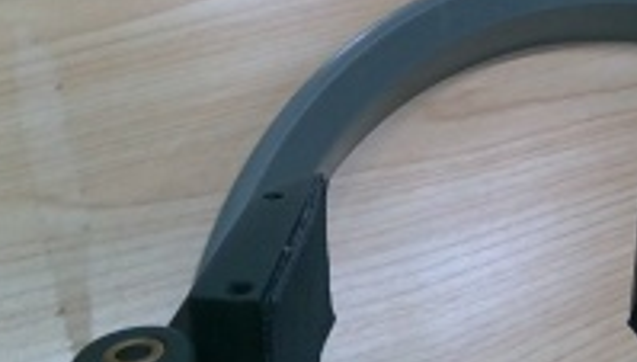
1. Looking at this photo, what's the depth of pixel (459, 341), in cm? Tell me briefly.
Estimated at 15.1 centimeters.
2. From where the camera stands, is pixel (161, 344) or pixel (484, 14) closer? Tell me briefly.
It looks like pixel (161, 344) is nearer.
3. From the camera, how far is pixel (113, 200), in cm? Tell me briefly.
Roughly 16.0 centimeters.
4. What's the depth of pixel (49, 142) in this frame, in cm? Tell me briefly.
About 16.6 centimeters from the camera.
